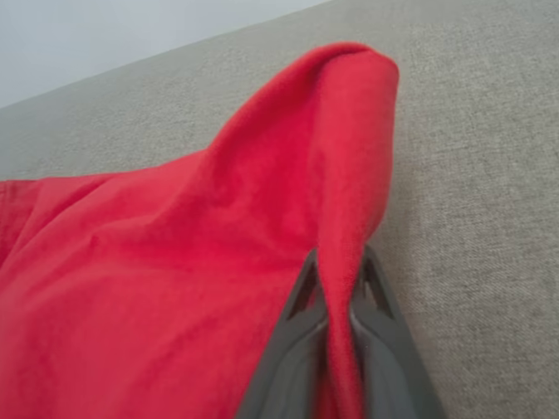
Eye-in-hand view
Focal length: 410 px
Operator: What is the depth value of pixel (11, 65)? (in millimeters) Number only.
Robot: 658
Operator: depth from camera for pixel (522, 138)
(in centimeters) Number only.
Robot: 14.3
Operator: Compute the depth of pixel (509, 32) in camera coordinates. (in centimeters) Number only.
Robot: 18.9
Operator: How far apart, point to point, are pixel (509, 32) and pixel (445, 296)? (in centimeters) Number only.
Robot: 15.1
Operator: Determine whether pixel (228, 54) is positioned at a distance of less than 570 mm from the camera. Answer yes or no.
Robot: yes
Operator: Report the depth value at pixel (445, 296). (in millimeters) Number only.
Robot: 120
